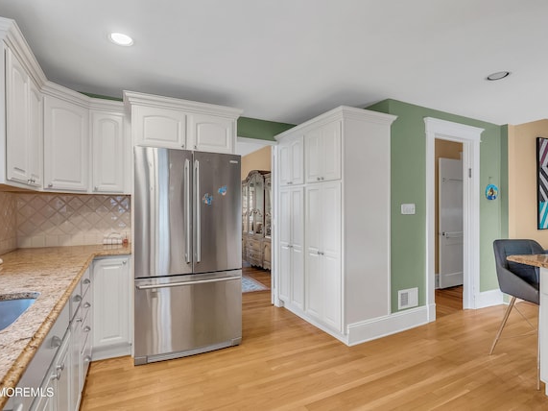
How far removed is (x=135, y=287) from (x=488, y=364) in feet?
9.94

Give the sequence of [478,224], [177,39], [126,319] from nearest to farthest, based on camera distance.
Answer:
[177,39]
[126,319]
[478,224]

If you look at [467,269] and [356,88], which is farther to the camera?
[467,269]

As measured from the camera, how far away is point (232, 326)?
2738 mm

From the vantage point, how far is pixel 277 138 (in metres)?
3.85

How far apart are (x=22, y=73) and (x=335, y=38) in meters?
2.09

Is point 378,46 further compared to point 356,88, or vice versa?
point 356,88

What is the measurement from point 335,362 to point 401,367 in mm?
534

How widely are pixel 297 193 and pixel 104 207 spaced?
2.13 meters

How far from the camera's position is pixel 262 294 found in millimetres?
4438

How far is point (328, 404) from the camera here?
1950 millimetres

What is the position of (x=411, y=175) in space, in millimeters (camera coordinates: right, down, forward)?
(1529, -338, 3269)

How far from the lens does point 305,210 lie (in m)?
3.37

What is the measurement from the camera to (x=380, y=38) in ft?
6.69

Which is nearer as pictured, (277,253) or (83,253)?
(83,253)

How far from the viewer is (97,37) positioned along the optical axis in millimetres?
1942

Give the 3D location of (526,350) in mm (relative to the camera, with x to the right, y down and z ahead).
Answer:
(2299, 1327, 2704)

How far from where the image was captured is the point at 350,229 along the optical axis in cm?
284

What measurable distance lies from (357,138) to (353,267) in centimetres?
127

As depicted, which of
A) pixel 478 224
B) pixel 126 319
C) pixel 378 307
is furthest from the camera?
pixel 478 224

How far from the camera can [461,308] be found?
12.6ft

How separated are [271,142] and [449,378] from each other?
3061 millimetres

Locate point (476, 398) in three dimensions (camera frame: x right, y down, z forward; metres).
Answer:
(1.39, 1.33, 2.03)
